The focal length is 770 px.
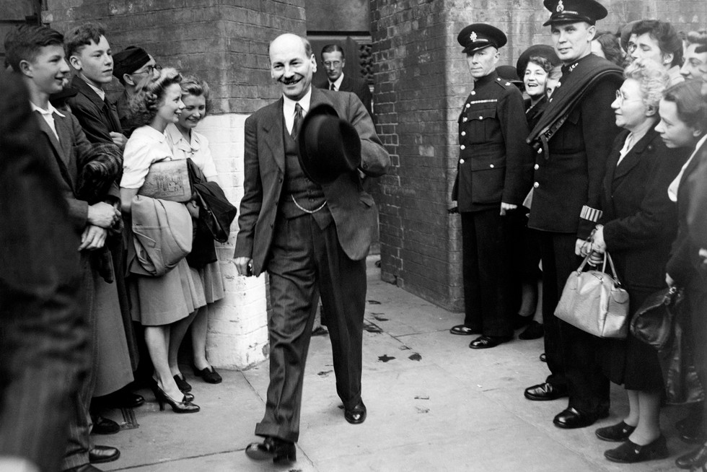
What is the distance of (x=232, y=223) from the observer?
5180mm

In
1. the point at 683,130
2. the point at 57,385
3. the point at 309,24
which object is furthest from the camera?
the point at 309,24

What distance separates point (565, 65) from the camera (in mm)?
4438

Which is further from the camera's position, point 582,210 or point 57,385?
point 582,210

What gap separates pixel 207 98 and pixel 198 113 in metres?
0.15

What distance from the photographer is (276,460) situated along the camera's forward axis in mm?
3811

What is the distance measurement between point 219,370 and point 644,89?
10.5 ft

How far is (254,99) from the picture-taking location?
206 inches

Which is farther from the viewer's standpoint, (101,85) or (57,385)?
(101,85)

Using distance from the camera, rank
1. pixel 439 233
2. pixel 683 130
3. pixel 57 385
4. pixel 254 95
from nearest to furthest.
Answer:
pixel 57 385 → pixel 683 130 → pixel 254 95 → pixel 439 233

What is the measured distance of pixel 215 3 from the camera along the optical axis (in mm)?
4934

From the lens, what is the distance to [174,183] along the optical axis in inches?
178

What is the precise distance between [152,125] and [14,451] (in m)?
3.68

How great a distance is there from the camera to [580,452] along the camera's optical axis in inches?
154

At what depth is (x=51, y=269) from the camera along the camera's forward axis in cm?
124

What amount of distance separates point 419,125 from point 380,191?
116 cm

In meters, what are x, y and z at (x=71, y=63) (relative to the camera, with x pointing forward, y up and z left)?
(4.65, 1.04, 1.71)

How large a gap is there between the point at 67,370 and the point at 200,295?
12.0ft

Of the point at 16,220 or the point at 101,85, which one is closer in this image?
the point at 16,220

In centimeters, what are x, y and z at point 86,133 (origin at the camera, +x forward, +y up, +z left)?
(432, 58, 150)

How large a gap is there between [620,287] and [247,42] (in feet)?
9.40

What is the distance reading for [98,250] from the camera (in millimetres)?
3992

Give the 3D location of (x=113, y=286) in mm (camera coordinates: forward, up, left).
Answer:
(4254, -278, 1329)
